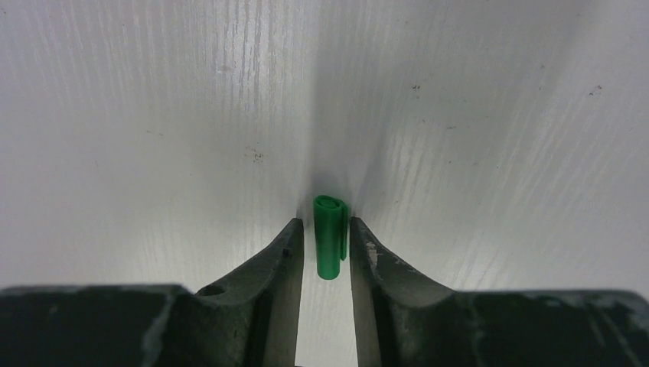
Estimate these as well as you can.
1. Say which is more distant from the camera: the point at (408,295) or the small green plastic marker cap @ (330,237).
the small green plastic marker cap @ (330,237)
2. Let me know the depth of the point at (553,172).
13.4cm
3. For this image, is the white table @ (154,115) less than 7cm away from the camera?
no
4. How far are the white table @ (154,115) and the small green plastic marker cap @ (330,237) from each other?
8.7cm
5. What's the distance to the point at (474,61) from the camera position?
11.5cm
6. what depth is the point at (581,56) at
11.2cm
